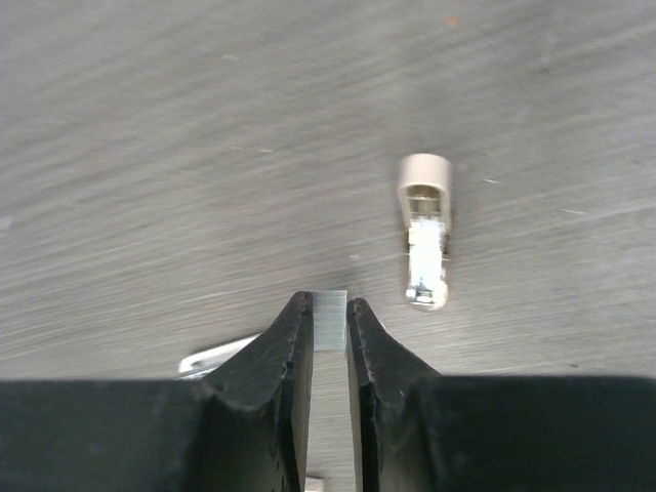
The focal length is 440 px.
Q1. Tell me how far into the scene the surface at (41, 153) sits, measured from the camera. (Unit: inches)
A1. 14.0 in

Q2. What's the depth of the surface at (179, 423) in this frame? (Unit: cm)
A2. 3.4 cm

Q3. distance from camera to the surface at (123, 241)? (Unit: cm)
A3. 34.8 cm

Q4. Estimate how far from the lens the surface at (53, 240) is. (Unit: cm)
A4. 36.9 cm

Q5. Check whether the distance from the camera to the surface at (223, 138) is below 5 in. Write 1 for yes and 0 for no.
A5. 0

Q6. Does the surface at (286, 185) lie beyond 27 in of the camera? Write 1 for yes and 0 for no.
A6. 0

